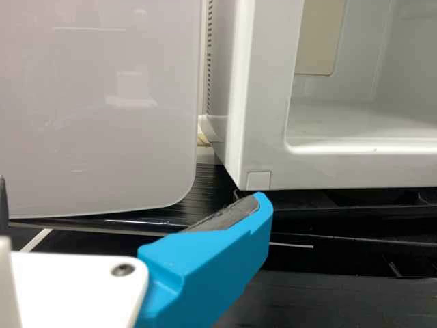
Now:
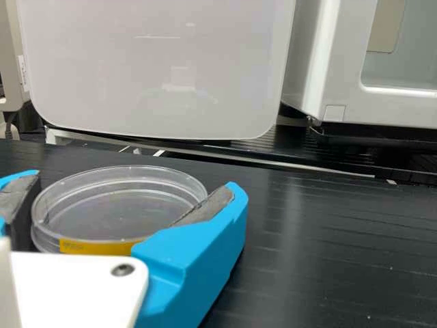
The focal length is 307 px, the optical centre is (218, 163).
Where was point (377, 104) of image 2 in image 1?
[307, 166]
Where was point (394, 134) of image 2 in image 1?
[330, 197]
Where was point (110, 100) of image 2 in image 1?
out of view
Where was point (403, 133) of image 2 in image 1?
[340, 195]
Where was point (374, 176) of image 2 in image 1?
[313, 246]
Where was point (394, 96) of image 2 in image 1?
[325, 157]
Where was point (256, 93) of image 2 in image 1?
[164, 158]
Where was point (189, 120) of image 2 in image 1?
[82, 195]
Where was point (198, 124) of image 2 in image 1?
[95, 197]
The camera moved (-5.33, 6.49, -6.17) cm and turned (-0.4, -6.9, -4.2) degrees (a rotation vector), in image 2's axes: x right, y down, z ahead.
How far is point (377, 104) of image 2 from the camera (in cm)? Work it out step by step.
Match in image 1: (307, 166)
Lens distortion: small
Corrected for the turn = (307, 166) rotated by (0.4, 6.9, 4.2) degrees = (348, 172)
Disparity in y = 172 - 104 = 68 px
Pixels from centre = 172 - 163 = 9 px
Depth = (focal length · move down - pixels from centre · move ahead) / disparity = (307 · 6.49 - 9 · (-6.17)) / 68 = (1992.43 - (-55.53)) / 68 = 2047.96 / 68 = 30.1 cm
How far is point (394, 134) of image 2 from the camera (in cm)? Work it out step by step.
Match in image 1: (330, 197)
Lens distortion: small
Corrected for the turn = (330, 197) rotated by (0.4, 6.9, 4.2) degrees = (371, 207)
Disparity in y = 207 - 134 = 73 px
Pixels from centre = 207 - 163 = 44 px
Depth = (focal length · move down - pixels from centre · move ahead) / disparity = (307 · 6.49 - 44 · (-6.17)) / 73 = (1992.43 - (-271.48)) / 73 = 2263.91 / 73 = 31.0 cm
